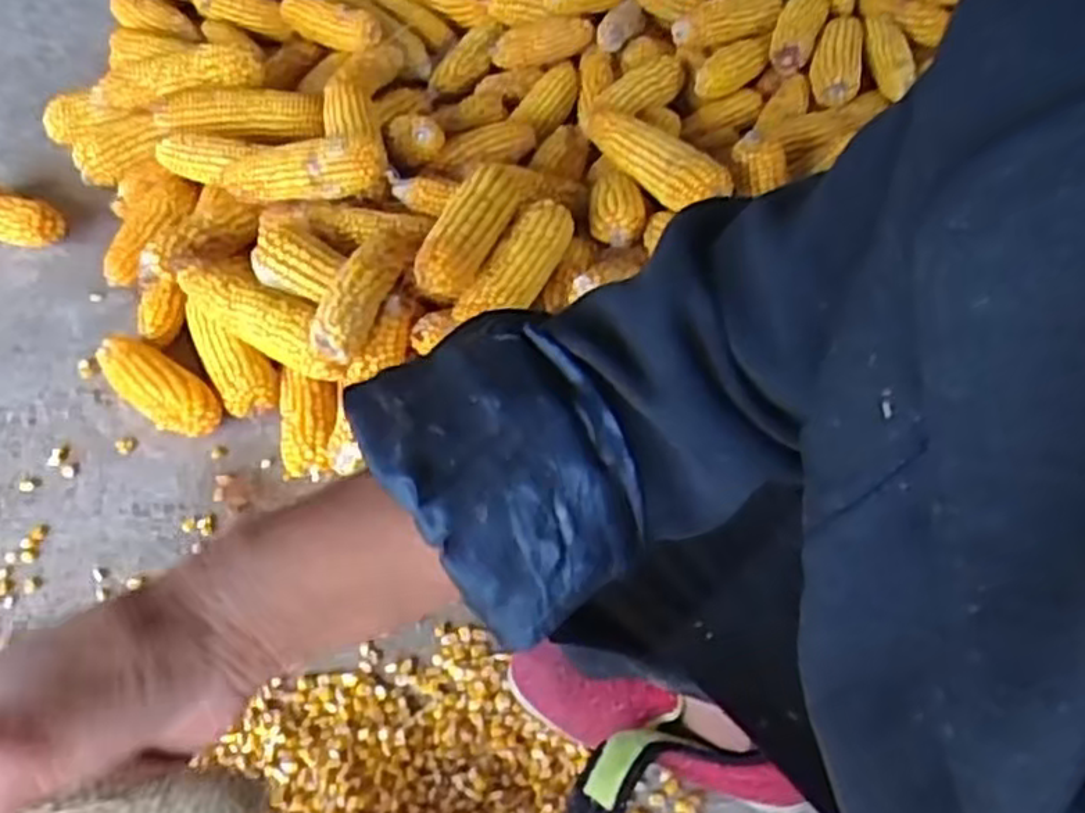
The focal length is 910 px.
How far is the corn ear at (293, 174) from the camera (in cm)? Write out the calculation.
Edge pixels: (221, 174), (387, 166)
Real span ≈ 15.4 cm
Apparent span = √((387 - 221)² + (174 - 166)²) = 166 px
Depth = focal length · real span / apparent span = 910 · 15.4 / 166 = 84.4 cm
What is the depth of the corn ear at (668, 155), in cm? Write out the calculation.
Edge pixels: (590, 115), (730, 196)
Real span ≈ 16.4 cm
Apparent span = √((730 - 590)² + (196 - 115)²) = 162 px
Depth = focal length · real span / apparent span = 910 · 16.4 / 162 = 92.1 cm
